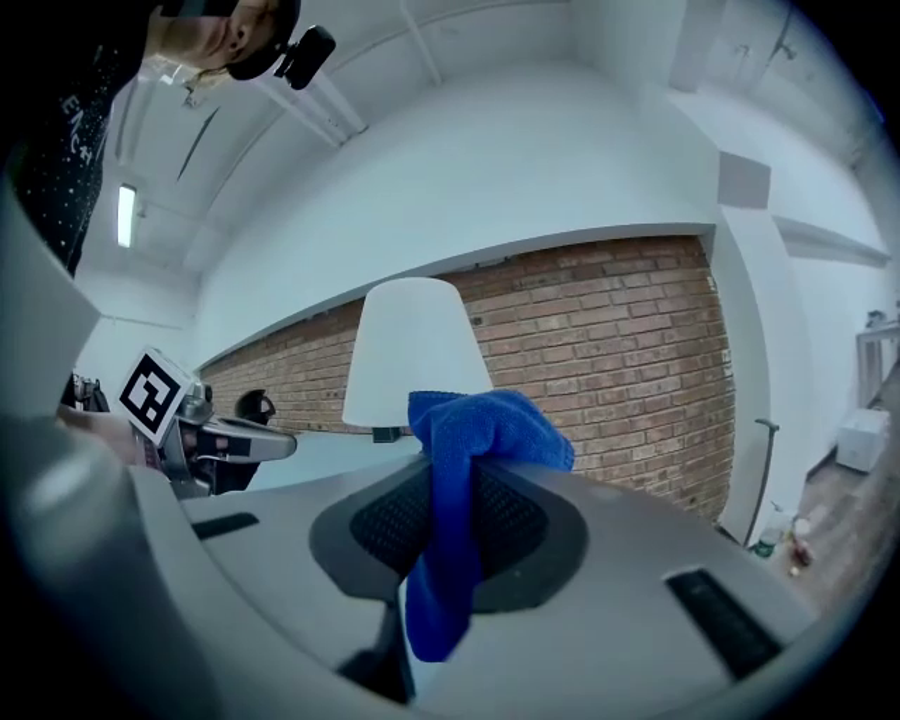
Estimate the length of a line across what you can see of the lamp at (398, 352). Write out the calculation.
Actual span ≈ 15.9 cm
Edge pixels: (350, 370), (471, 326)
Apparent span = √((471 - 350)² + (370 - 326)²) = 129 px
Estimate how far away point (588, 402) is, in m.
0.695
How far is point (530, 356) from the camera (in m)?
0.773
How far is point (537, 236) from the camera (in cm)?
65.7
